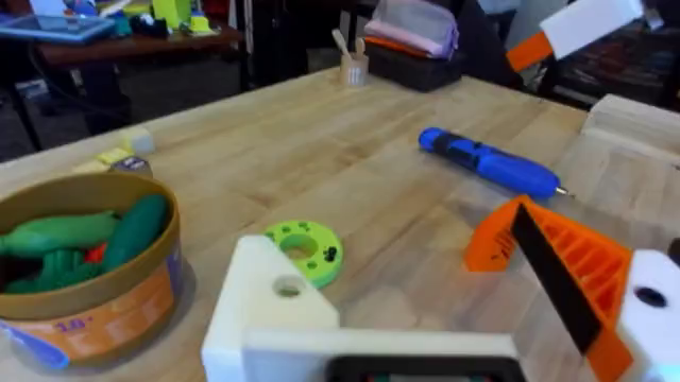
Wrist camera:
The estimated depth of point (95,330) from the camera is 26 cm.
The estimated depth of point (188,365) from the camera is 30 cm.
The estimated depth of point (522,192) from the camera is 54 cm.
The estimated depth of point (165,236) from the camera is 27 cm.
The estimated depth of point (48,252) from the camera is 29 cm.
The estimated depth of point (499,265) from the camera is 41 cm.
